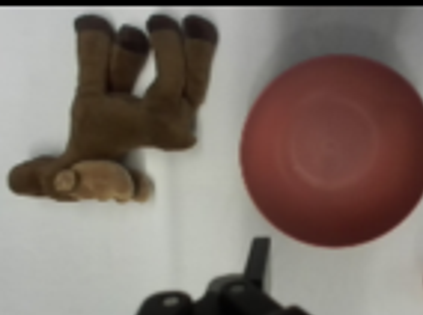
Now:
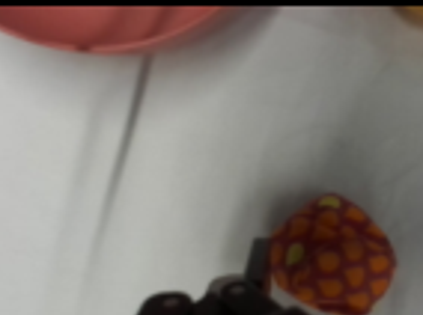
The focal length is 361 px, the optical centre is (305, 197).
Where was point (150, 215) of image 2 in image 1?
[362, 280]
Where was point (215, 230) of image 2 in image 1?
[395, 279]
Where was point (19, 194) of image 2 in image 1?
[299, 284]
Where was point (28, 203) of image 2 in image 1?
[303, 287]
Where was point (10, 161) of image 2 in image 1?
[292, 271]
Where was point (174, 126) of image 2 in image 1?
hidden
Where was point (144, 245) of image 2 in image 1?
[361, 293]
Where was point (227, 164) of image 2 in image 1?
[396, 249]
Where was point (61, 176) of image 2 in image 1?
[316, 272]
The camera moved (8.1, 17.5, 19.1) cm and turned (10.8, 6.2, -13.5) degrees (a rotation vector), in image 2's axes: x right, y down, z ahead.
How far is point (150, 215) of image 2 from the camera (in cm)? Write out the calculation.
In image 1: (362, 280)
Lens distortion: small
Without the rotation = (362, 280) rotated by (-10.8, -6.2, 13.5) degrees = (295, 362)
Shift in y = 362 - 215 = 147 px
Pixels from centre = 362 - 197 = 165 px
Depth = (focal length · move down - pixels from centre · move ahead) / shift = (361 · 17.5 - 165 · 19.1) / 147 = (6317.5 - 3151.5) / 147 = 3166 / 147 = 21.5 cm
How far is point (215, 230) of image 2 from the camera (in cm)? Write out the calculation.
In image 1: (395, 279)
Lens distortion: small
Without the rotation = (395, 279) rotated by (-10.8, -6.2, 13.5) degrees = (329, 367)
Shift in y = 367 - 230 = 137 px
Pixels from centre = 367 - 197 = 170 px
Depth = (focal length · move down - pixels from centre · move ahead) / shift = (361 · 17.5 - 170 · 19.1) / 137 = (6317.5 - 3247) / 137 = 3070.5 / 137 = 22.4 cm
